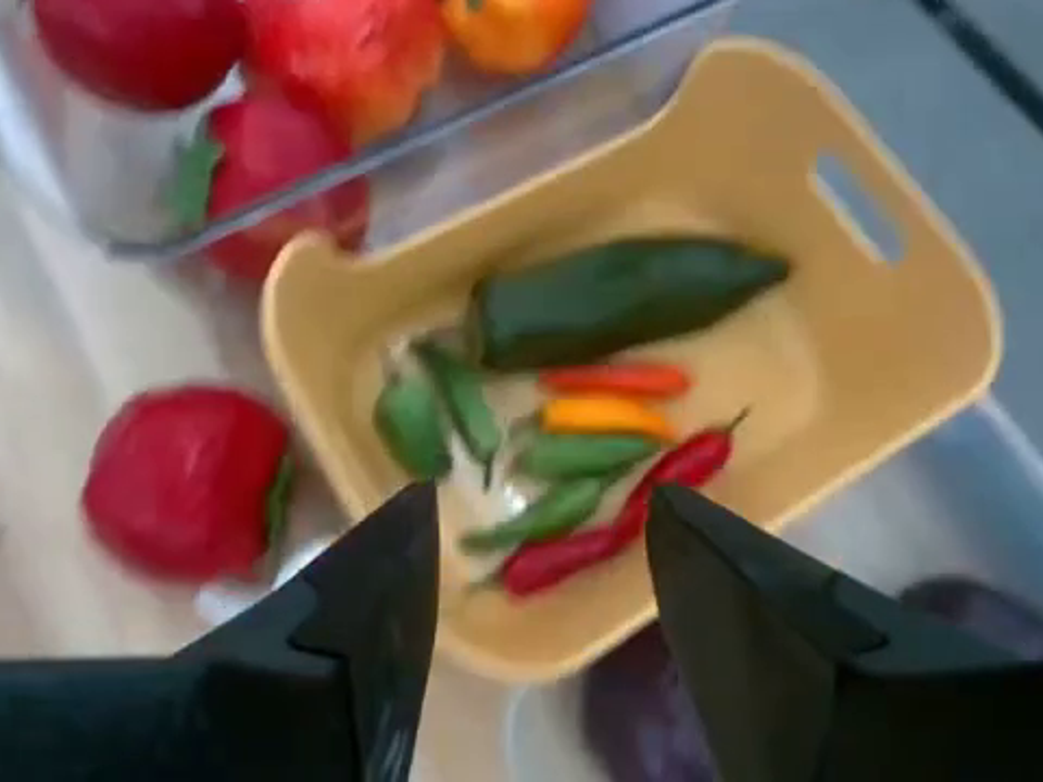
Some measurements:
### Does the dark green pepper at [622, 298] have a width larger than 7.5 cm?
no

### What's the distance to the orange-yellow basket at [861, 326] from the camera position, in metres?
That's 0.259 m.

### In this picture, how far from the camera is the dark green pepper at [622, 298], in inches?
I'd estimate 10.3 in.

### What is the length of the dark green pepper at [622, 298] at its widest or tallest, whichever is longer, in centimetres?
Best guess, 12.9 cm.

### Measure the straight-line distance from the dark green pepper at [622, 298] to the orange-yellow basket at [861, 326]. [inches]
My estimate is 3.5 in.

